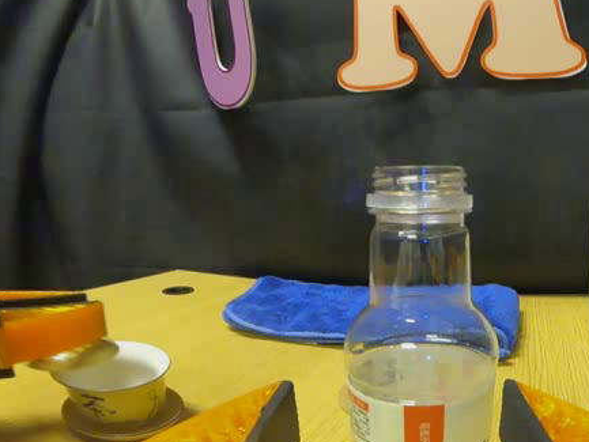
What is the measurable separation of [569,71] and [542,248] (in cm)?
28.5

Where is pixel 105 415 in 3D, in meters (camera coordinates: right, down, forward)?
(-0.132, 0.139, 0.236)

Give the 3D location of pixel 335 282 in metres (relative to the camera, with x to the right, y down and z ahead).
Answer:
(0.066, 0.117, 0.724)

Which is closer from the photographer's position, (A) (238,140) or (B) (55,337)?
(B) (55,337)

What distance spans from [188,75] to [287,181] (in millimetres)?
343

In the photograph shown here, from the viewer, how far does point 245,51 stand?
2.395ft

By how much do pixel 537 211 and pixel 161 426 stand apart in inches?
20.81

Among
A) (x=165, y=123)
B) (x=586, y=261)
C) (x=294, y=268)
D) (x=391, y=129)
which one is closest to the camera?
(x=586, y=261)

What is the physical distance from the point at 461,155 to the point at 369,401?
50.5 centimetres

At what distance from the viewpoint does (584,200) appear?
18.95 inches

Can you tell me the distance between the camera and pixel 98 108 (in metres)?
0.911

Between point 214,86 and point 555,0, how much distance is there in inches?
24.06

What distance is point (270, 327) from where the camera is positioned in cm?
48.9

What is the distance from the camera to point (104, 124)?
3.009 ft

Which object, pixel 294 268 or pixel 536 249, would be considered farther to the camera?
pixel 294 268

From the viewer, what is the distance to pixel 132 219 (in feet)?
3.117

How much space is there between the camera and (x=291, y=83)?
70.1 centimetres

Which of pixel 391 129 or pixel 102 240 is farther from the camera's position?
pixel 102 240

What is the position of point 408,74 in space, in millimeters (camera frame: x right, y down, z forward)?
(159, -244, 583)

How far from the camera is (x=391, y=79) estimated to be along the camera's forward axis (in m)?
0.598

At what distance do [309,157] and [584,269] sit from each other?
46.9 cm

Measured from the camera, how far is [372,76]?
24.14 inches

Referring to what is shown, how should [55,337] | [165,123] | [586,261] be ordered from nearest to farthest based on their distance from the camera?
[55,337], [586,261], [165,123]
